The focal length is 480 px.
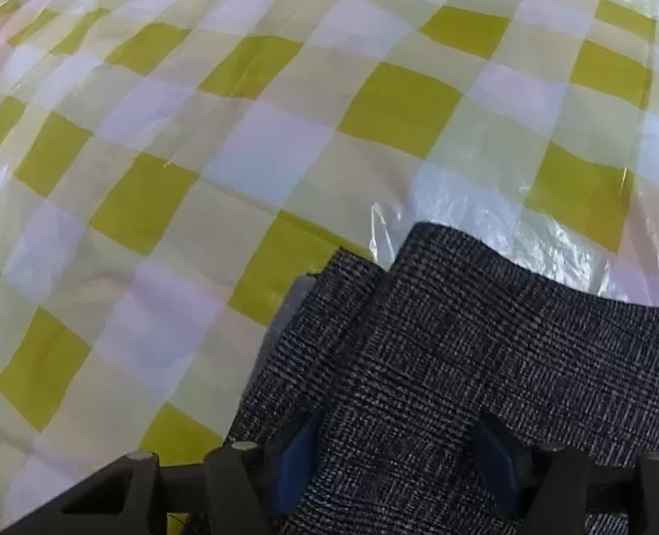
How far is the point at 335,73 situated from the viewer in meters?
0.269

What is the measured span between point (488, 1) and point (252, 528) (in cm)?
36.9

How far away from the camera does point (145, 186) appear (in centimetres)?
25.9

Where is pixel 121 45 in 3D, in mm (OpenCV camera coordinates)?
(-170, -178, 330)

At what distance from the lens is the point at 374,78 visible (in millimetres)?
264

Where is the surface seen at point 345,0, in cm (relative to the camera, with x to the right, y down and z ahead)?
(0.5, -18.5, 29.8)

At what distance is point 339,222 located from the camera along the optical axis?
0.230 m

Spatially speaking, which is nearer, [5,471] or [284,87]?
[5,471]

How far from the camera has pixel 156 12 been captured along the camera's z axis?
13.68 inches

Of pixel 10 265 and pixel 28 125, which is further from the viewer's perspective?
pixel 28 125

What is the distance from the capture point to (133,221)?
25.0cm

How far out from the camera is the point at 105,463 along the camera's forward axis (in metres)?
0.192

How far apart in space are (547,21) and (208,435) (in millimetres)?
340

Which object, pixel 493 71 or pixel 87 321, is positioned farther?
pixel 493 71

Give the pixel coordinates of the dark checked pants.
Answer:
[504,355]

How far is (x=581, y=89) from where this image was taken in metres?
0.254

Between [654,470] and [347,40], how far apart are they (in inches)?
11.14

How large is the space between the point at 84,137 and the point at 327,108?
0.547ft

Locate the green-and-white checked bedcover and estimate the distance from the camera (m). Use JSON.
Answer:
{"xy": [286, 92], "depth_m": 0.269}
